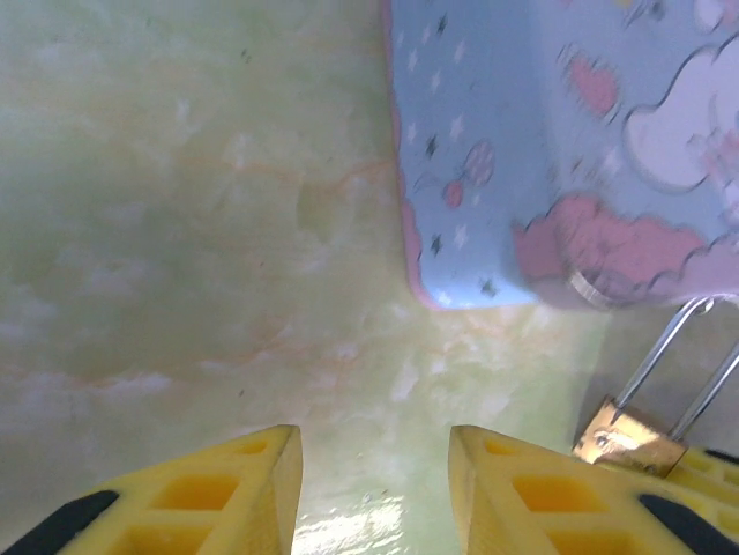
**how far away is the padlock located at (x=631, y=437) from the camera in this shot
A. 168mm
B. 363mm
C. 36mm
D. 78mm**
A

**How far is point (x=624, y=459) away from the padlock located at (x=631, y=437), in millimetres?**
9mm

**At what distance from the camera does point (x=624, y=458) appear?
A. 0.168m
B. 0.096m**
A

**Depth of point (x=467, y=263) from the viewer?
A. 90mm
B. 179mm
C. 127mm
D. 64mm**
C

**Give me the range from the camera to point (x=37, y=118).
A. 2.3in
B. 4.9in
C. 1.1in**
B

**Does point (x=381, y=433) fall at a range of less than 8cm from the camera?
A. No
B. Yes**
A

